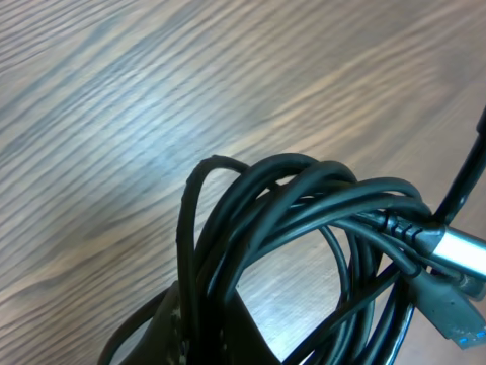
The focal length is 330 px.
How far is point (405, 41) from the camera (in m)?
0.287
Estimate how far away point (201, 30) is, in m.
0.247
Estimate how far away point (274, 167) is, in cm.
9.7
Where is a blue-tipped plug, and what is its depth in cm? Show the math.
Pixel: (466, 323)
Edge pixels: (434, 324), (465, 295)
Size in pixels = sqrt((465 - 434)**2 + (324 - 295)**2) = 42 px
True size ~ 1.5 cm
Depth = focal length * true size / size in pixels = 330 * 1.5 / 42 = 11.8 cm
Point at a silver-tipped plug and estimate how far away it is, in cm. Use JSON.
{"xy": [483, 258], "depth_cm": 9.4}
